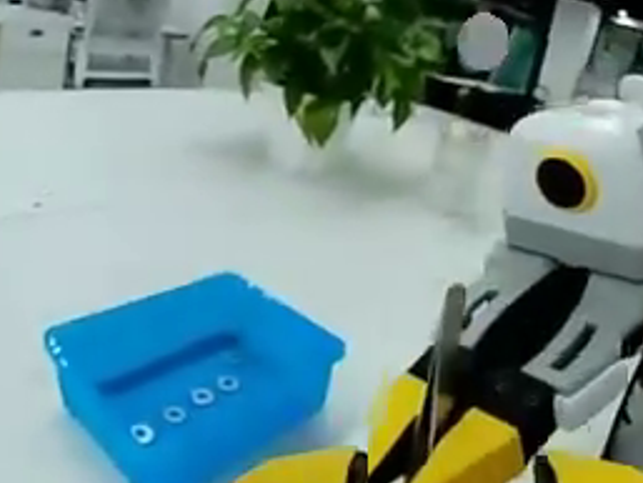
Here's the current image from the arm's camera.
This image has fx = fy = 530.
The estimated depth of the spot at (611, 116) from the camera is 17.5cm.
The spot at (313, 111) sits 77.2cm from the camera.
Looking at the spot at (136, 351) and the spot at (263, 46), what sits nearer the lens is the spot at (136, 351).
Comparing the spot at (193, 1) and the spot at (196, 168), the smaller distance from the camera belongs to the spot at (196, 168).
